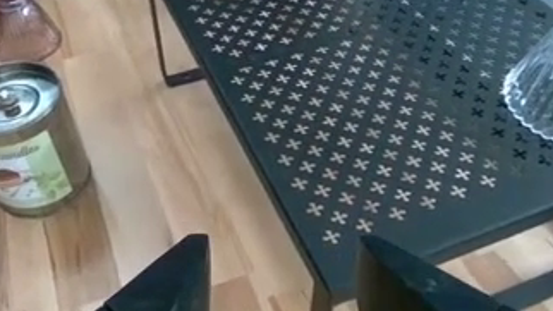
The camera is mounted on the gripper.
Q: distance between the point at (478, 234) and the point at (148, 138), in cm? 29.9 cm
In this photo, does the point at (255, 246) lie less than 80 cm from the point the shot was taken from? yes
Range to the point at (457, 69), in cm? 31.2 cm
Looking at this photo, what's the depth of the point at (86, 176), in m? 0.428 m
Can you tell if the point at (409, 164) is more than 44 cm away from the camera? no
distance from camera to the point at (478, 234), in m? 0.240 m
